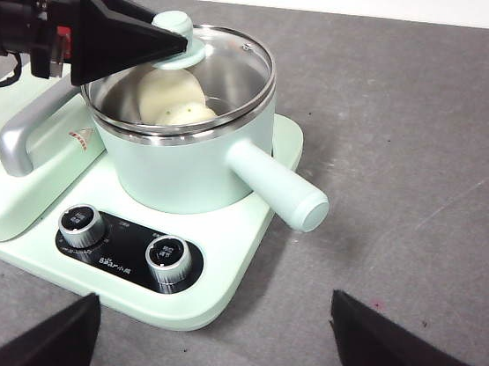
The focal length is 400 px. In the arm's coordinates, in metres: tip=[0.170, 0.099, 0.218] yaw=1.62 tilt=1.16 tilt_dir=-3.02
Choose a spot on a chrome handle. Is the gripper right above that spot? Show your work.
Chrome handle: pixel (14, 157)
Going straight down, the gripper lands: below the picture
Offset right in the picture ≈ -0.181 m
Offset up in the picture ≈ 0.199 m
Picture right, in the arm's axes = (cos(yaw), sin(yaw)) = (cos(1.62), sin(1.62)) = (-0.049, 0.999)
Picture up, in the arm's axes = (-sin(yaw), cos(yaw)) = (-0.999, -0.049)
Move = offset right · picture right + offset up · picture up = -0.181 · (-0.049, 0.999) + 0.199 · (-0.999, -0.049) = (-0.190, -0.191) m
Goal = tip + move = (0.170, 0.099) + (-0.190, -0.191) = (-0.020, -0.092) m
Distance to move = √((-0.190)² + (-0.191)²) = 0.269 m
Lined up (within 0.02 m)? 0.269 ≥ 0.02, so no
